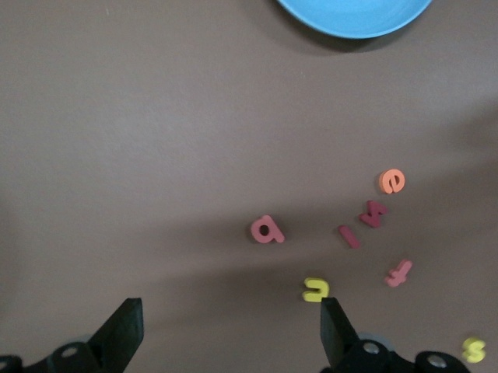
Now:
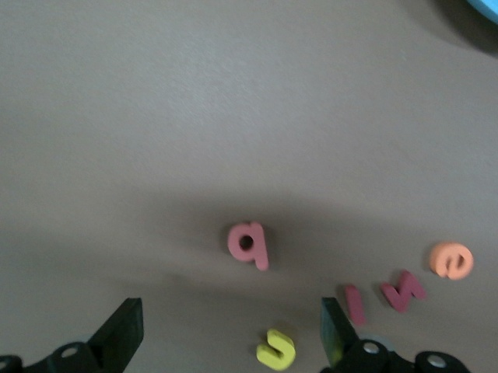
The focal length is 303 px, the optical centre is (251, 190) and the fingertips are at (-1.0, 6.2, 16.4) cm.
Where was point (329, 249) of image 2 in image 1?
[317, 210]
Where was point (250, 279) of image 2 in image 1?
[277, 252]
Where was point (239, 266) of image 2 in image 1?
[266, 246]
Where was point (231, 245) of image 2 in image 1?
[255, 235]
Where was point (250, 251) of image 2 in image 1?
[269, 234]
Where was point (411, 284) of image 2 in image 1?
[376, 207]
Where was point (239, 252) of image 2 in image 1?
[262, 238]
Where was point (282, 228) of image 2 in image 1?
[282, 211]
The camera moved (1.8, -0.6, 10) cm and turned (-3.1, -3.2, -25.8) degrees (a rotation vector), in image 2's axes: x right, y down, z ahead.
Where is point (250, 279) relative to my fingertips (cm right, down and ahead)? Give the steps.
Same point in image 1: (277, 252)
Lens distortion: small
Corrected for the turn = (277, 252) rotated by (3.1, 3.2, 25.8) degrees = (267, 245)
Disparity in y = 245 − 279 = -34 px
Pixels from centre = 245 − 190 = 55 px
Depth = (focal length × move down − pixels from centre × move ahead) / disparity = (303 × (-0.6) − 55 × 10) / (-34) = (-181.8 − 550) / (-34) = -731.8 / (-34) = 21.5 cm
Right of the camera = (x − centre x) × depth / focal length = (250 − 251) × 21.5 / 303 = -0.1 cm
Down from the camera = (y − centre y) × depth / focal length = (279 − 190) × 21.5 / 303 = 6.3 cm
Offset = (right, down, depth) − fingertips = (-0.1, 6.3, 21.5) − (-1.0, 6.2, 16.4) = (0.9, 0.1, 5.1) cm
If I closed now, would that point be between the fingertips? no
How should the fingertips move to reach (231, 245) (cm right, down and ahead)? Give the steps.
Same point in image 1: (255, 235)
Lens distortion: small
Corrected for the turn = (255, 235) rotated by (3.1, 3.2, 25.8) degrees = (255, 220)
Disparity in y = 220 − 245 = -25 px
Pixels from centre = 220 − 190 = 30 px
Depth = (focal length × move down − pixels from centre × move ahead) / disparity = (303 × (-0.6) − 30 × 10) / (-25) = (-181.8 − 300) / (-25) = -481.8 / (-25) = 19.3 cm
Right of the camera = (x − centre x) × depth / focal length = (231 − 251) × 19.3 / 303 = -1.3 cm
Down from the camera = (y − centre y) × depth / focal length = (245 − 190) × 19.3 / 303 = 3.5 cm
Offset = (right, down, depth) − fingertips = (-1.3, 3.5, 19.3) − (-1.0, 6.2, 16.4) = (-0.3, -2.7, 2.9) cm
If I closed now, would that point be between the fingertips? no
